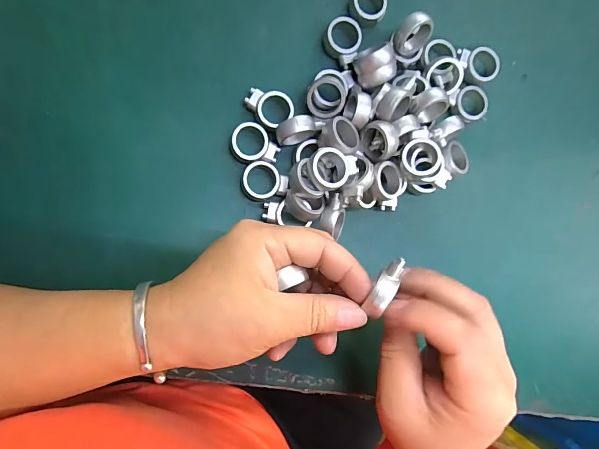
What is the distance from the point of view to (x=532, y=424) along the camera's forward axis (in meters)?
1.061

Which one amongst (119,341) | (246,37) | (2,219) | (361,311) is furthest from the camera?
(246,37)

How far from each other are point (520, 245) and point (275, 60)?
238mm

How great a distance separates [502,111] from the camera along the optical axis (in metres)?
0.322

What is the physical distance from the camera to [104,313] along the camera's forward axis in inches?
6.78

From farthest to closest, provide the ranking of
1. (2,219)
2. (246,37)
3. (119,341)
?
(246,37)
(2,219)
(119,341)

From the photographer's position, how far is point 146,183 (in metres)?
0.247

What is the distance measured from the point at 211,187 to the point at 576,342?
32.0cm

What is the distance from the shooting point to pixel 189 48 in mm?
262

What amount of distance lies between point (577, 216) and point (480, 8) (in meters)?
0.183

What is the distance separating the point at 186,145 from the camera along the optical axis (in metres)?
0.256

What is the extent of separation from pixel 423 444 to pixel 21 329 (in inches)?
8.51

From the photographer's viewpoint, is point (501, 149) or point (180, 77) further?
point (501, 149)

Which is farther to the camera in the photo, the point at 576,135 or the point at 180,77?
the point at 576,135

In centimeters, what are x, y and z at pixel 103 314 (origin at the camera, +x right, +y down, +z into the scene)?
(-9.6, 4.4, 17.2)

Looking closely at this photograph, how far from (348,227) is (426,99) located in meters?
0.098

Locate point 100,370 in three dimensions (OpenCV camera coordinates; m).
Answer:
(-0.099, 0.072, 0.171)

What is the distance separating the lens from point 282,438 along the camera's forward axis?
34.2 cm

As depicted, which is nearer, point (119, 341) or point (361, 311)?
point (119, 341)

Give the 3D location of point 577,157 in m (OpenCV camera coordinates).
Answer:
(0.219, -0.052, 0.337)

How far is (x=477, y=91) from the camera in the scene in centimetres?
30.8

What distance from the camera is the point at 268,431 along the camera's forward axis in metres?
0.332

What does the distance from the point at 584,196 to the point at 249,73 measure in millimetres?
285
